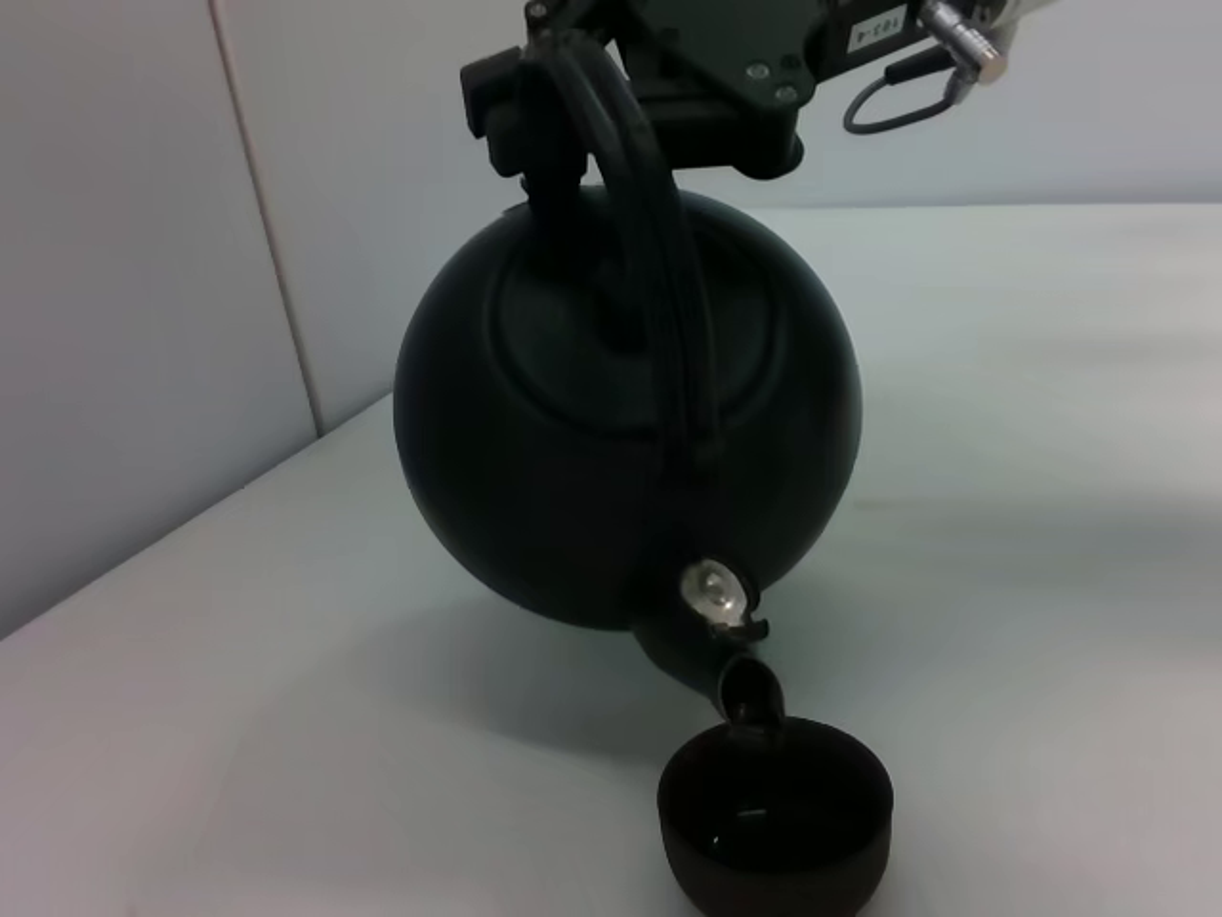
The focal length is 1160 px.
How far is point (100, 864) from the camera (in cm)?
30.7
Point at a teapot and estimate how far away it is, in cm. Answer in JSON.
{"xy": [621, 430], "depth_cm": 26.5}
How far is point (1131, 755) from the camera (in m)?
0.29
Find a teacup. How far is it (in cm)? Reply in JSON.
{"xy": [774, 820], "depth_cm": 28.1}
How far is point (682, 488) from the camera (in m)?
0.26
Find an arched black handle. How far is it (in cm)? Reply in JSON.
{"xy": [629, 182], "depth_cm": 23.2}
